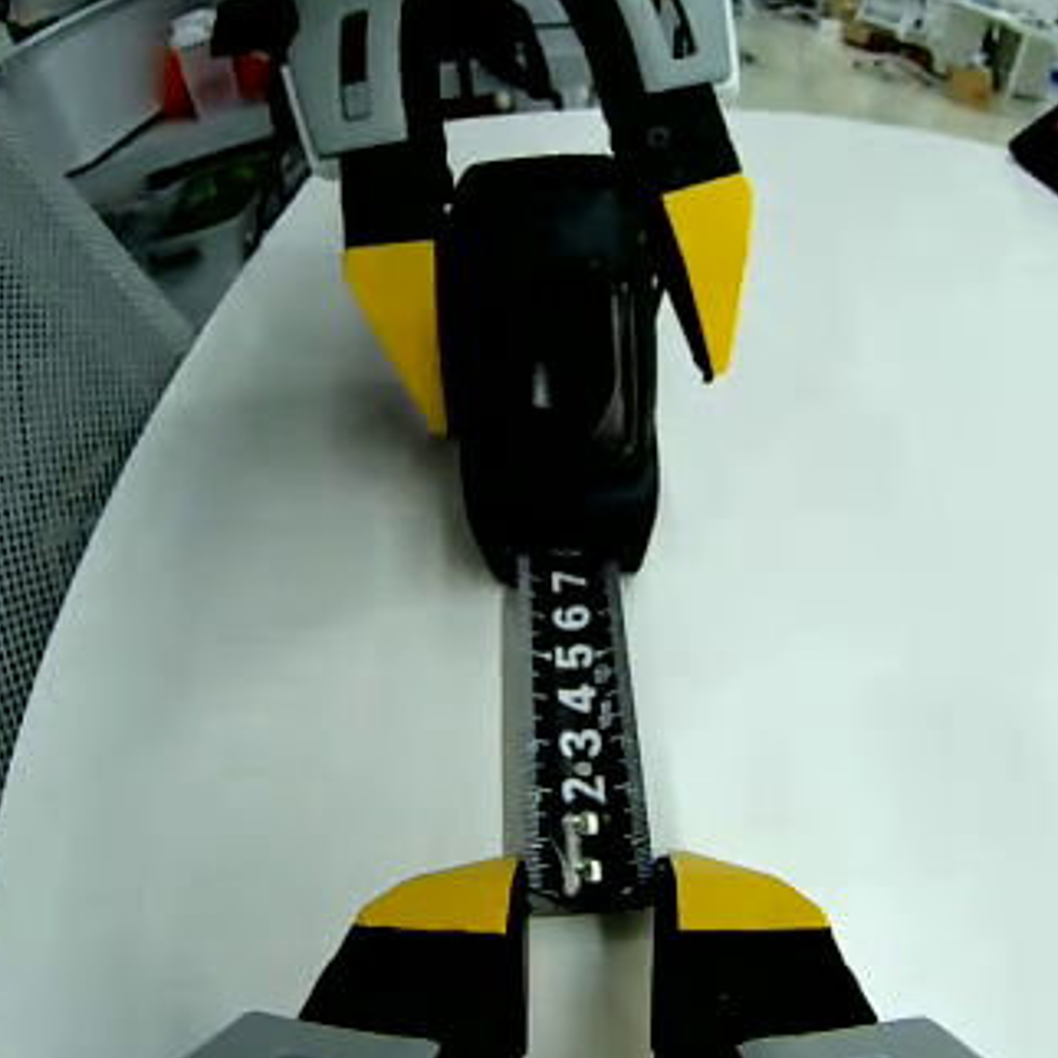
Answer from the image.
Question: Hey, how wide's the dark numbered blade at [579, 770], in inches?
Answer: ~0.8 inches

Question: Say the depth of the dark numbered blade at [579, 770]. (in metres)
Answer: ~0.128 metres

